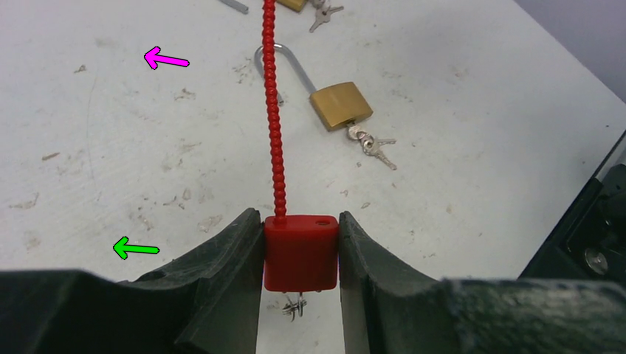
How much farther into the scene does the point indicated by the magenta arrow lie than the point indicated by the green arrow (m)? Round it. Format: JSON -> {"value_m": 0.08}
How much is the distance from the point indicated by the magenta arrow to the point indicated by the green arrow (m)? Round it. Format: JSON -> {"value_m": 0.19}
